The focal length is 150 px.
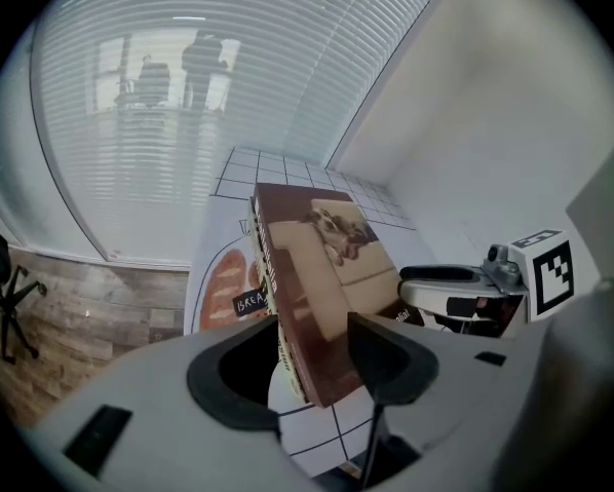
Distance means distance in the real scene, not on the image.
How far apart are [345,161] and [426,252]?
0.389m

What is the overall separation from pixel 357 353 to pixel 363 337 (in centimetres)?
1.6

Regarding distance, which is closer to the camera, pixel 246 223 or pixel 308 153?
pixel 246 223

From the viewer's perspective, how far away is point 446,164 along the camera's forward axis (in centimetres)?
36.3

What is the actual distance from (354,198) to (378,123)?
0.810 feet

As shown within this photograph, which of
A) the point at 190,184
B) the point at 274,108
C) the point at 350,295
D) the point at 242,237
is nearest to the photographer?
the point at 350,295

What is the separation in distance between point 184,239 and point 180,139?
39.7cm

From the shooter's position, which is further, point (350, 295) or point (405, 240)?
point (405, 240)

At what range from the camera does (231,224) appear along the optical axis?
8.36 inches

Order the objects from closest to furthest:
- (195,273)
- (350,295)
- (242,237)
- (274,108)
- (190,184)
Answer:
(350,295)
(195,273)
(242,237)
(274,108)
(190,184)

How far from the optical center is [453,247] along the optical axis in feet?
1.183

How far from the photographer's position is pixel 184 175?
0.367 metres

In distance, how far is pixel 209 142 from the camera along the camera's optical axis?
1.062 ft

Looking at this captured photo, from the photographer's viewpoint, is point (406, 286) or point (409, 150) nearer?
point (406, 286)

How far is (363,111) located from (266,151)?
11.61 inches

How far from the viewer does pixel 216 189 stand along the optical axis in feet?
0.777

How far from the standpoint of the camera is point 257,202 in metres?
0.146

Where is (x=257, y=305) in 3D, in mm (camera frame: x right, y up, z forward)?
(-56, -68, 165)

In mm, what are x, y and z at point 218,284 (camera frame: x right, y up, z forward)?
(-101, -44, 161)

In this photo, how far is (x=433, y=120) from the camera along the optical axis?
13.57 inches

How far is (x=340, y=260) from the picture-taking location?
13.7 cm

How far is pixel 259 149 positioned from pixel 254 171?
128 millimetres

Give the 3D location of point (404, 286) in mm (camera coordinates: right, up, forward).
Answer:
(95, -40, 135)
